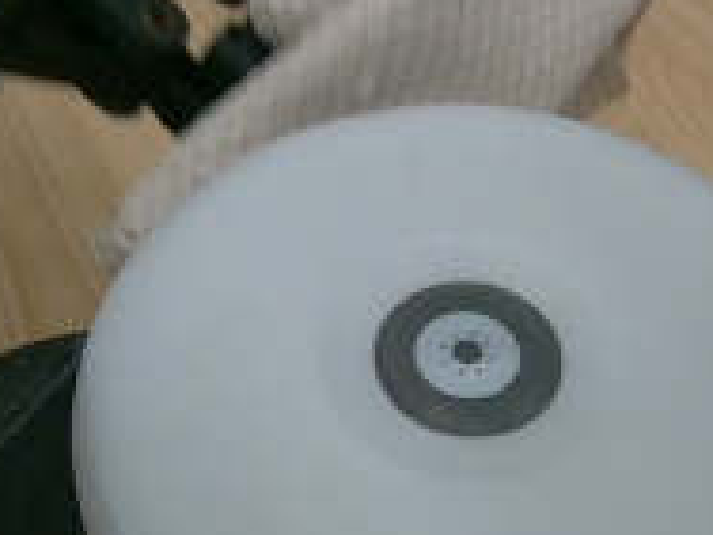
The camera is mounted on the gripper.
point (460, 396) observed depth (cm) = 7.1
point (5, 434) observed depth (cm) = 6.9
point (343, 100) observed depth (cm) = 12.2
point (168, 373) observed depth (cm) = 7.3
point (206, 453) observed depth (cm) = 6.8
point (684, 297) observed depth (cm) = 7.6
